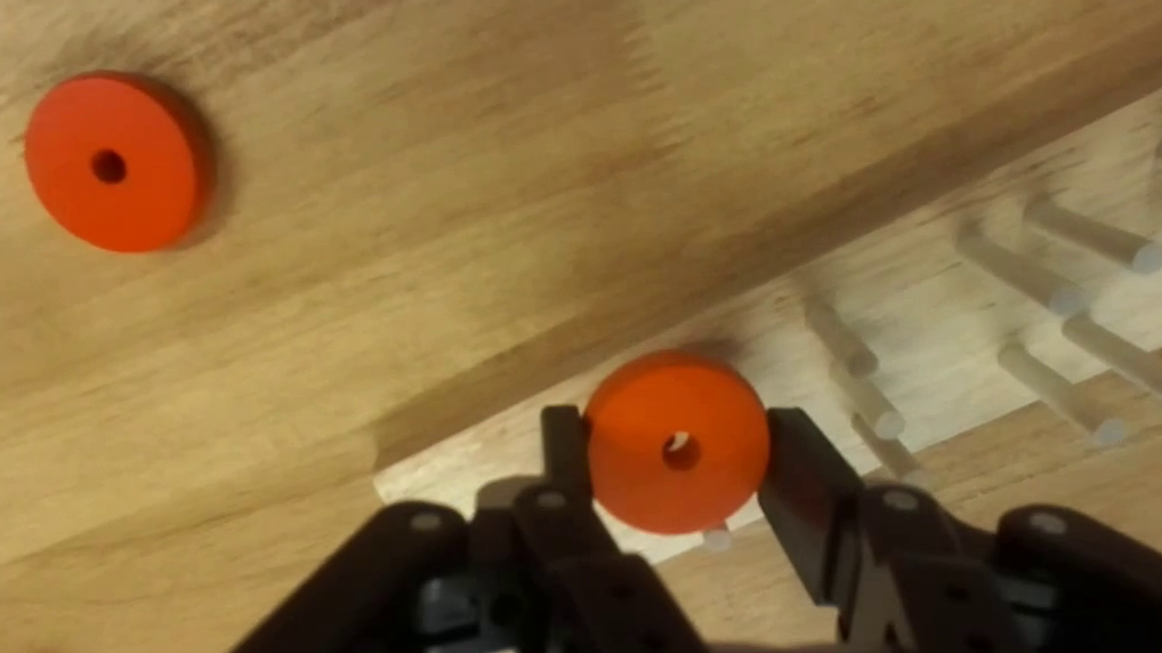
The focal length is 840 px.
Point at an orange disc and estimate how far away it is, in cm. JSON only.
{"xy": [672, 485], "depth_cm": 16.4}
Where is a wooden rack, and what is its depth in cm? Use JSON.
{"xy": [471, 451], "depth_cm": 19.5}
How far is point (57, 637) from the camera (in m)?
0.235
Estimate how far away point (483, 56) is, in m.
0.173
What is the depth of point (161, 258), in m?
0.192
